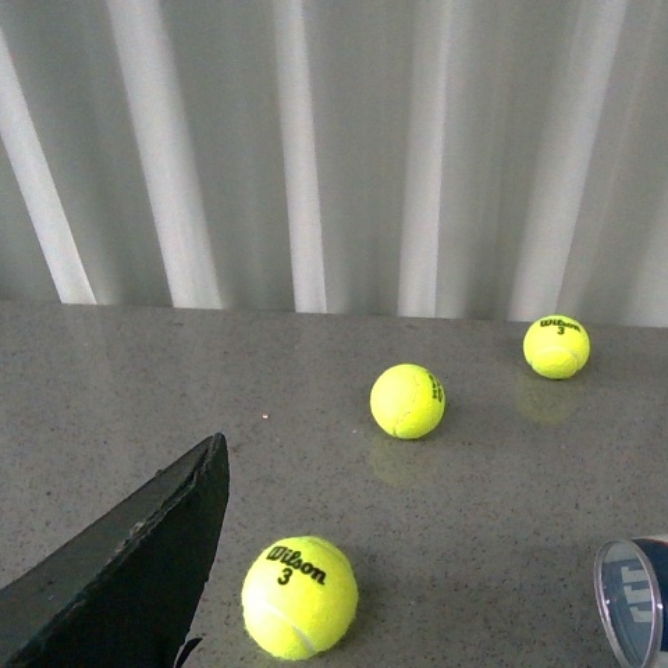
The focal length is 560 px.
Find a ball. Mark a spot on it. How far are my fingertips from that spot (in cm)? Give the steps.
Where the fingertips would meet: pixel (448, 459), depth ≈ 10.2 cm
Ball: pixel (299, 587), depth ≈ 30.5 cm
Ahead = object depth - fingertip depth = 30.5 - 10.2 = 20.3 cm
Right of the fingertips ≈ -6.4 cm
Down from the fingertips ≈ 11.4 cm
Distance = √(ahead² + right² + down²) = √(20.3² + (-6.4)² + 11.4²) = 24.1 cm
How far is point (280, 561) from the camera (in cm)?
31.6
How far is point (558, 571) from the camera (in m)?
0.395
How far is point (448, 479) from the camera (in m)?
0.467
